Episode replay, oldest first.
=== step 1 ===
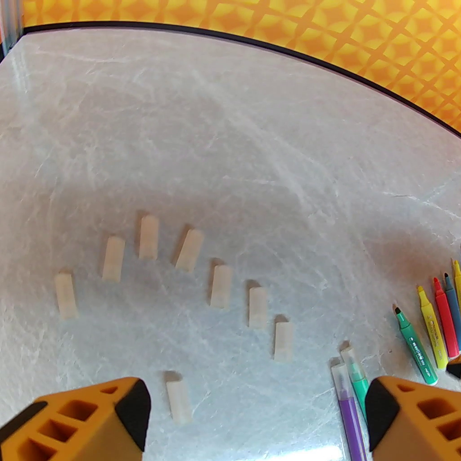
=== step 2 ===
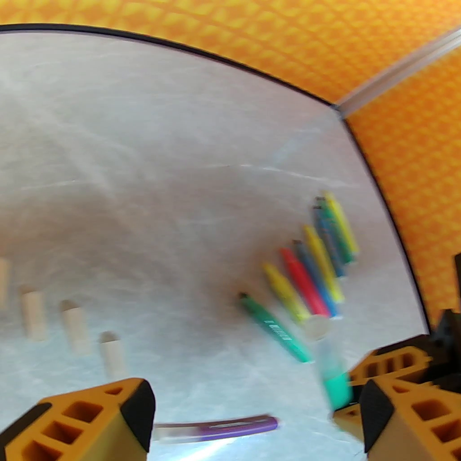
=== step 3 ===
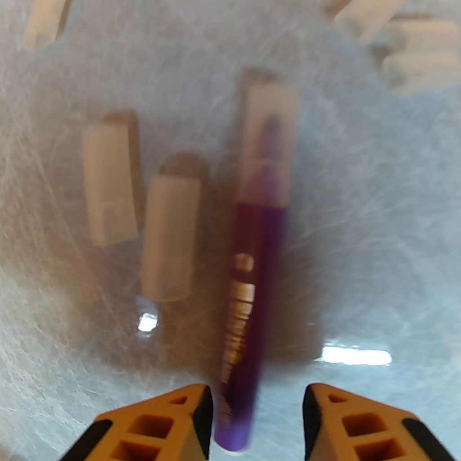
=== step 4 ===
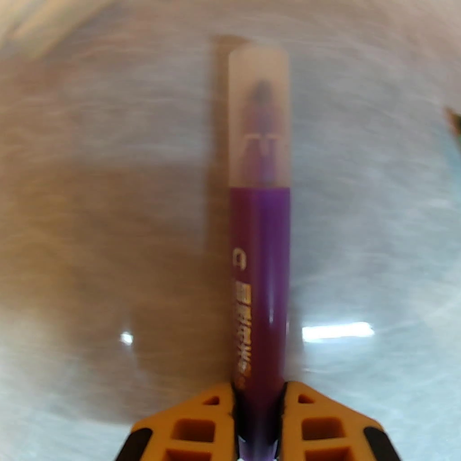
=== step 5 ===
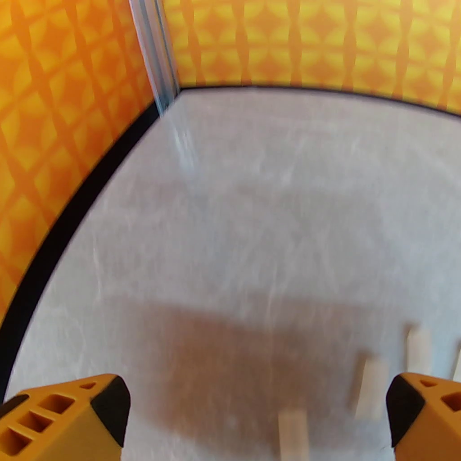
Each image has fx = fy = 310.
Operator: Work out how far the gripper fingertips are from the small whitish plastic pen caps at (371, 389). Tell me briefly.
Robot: 105 mm.
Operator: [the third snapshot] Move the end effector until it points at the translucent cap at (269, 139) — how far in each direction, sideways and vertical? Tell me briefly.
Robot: The move is 13 mm right and 70 mm up.
